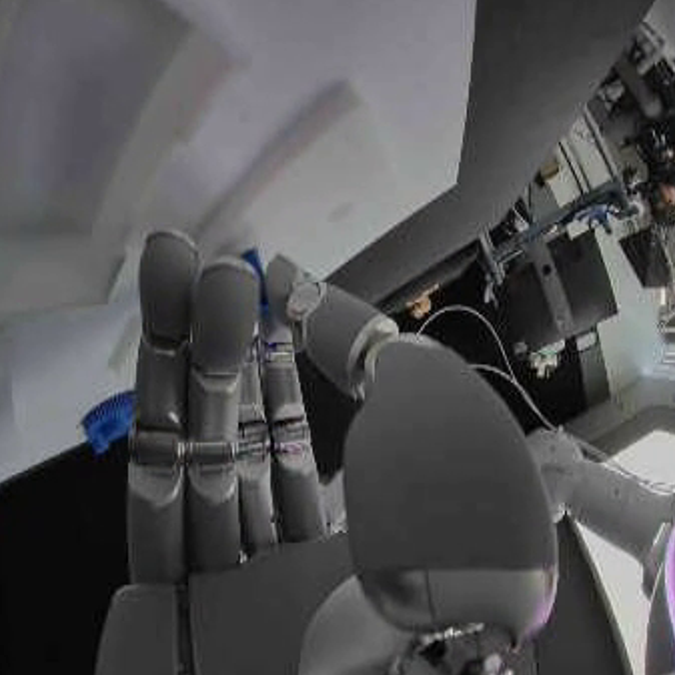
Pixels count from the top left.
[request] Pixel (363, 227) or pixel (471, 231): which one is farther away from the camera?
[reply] Pixel (471, 231), I'd say.
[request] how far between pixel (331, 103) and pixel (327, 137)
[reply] Roughly 1.3 centimetres.
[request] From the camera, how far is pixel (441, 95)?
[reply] Around 9.7 centimetres.
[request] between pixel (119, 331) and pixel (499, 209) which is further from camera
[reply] Pixel (499, 209) is deeper.
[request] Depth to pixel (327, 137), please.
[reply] 9.2 centimetres from the camera.
